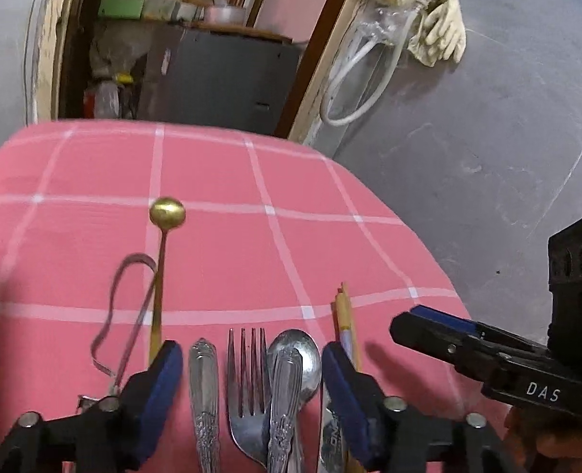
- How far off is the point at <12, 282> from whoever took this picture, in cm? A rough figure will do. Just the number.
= 12
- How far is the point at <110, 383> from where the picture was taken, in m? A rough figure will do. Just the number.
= 0.11
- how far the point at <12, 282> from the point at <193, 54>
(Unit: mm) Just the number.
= 988
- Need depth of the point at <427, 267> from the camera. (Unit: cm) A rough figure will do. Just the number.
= 29
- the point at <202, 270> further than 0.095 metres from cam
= Yes
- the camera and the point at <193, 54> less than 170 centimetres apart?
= Yes
